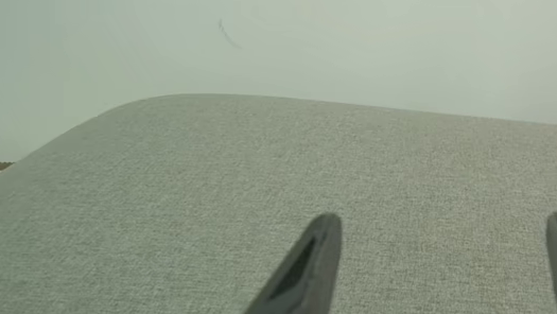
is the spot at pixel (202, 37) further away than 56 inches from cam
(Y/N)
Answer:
N.
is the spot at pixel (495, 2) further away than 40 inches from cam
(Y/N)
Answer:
N.
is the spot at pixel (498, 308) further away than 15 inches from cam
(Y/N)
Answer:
N.
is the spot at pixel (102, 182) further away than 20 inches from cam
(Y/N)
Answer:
N.
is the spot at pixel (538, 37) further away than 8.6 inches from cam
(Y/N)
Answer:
Y.
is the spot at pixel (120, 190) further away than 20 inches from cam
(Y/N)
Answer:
N.
